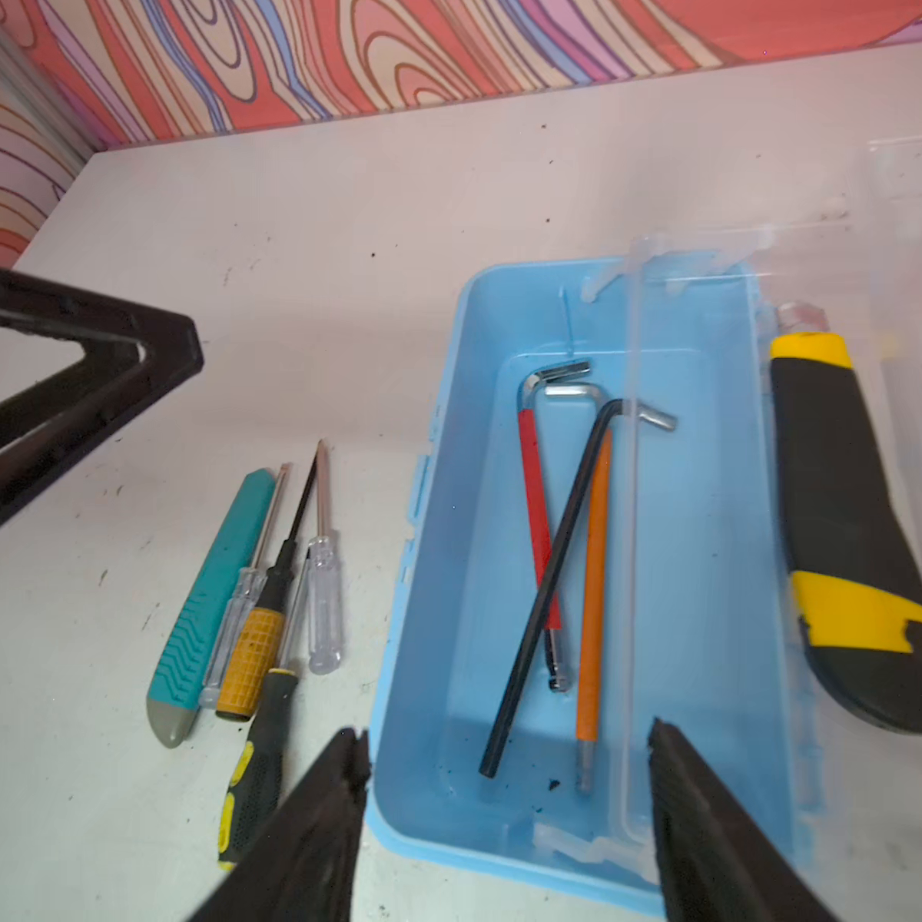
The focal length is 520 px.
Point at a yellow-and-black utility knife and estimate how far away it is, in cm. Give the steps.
Position in the image: (843, 512)
Endpoints: (808, 331), (890, 729)
Apparent size = √((890 − 808)² + (729 − 331)²) = 406 px
True size ≈ 14.1 cm
Depth = focal length × true size ÷ apparent size = 520 × 14.1 ÷ 406 = 18.1 cm
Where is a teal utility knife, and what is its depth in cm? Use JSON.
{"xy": [203, 598], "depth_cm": 31.6}
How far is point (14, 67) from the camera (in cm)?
60.0
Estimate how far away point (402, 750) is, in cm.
22.0
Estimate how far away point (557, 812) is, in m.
0.24
